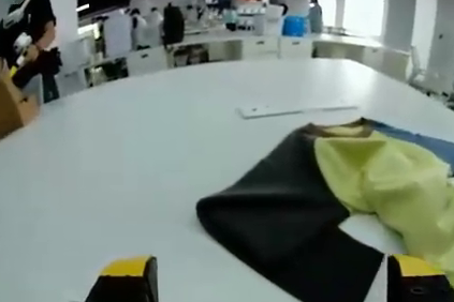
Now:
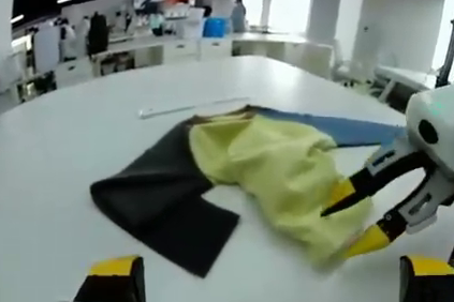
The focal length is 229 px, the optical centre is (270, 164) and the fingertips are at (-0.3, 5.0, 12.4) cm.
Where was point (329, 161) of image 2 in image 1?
out of view
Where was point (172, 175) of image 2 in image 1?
[300, 197]
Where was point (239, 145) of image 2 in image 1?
[379, 169]
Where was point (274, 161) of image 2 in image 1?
[425, 195]
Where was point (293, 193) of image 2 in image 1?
[443, 234]
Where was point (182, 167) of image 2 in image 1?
[310, 188]
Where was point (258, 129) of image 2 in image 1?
[392, 151]
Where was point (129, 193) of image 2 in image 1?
[253, 217]
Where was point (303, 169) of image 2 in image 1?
[446, 205]
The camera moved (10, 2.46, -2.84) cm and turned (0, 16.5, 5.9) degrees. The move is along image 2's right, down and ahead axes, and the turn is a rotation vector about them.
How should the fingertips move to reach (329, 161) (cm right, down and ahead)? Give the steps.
In image 1: out of view, so can't triangulate
Depth ≈ 28.9 cm
Right of the camera ≈ 7.6 cm
Down from the camera ≈ -0.4 cm
From the fingertips = (right, down, depth) - fingertips = (7.6, -0.4, 28.9) - (-0.3, 5.0, 12.4) = (7.9, -5.4, 16.5) cm
If I closed now, would that point be between the fingertips? no
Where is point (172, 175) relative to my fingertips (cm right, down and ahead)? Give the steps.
In image 1: (300, 197)
Lens distortion: too large to triangulate
Depth ≈ 28.8 cm
Right of the camera ≈ -13.2 cm
Down from the camera ≈ 1.4 cm
From the fingertips = (right, down, depth) - fingertips = (-13.2, 1.4, 28.8) - (-0.3, 5.0, 12.4) = (-12.9, -3.6, 16.4) cm
If I closed now, would that point be between the fingertips? no
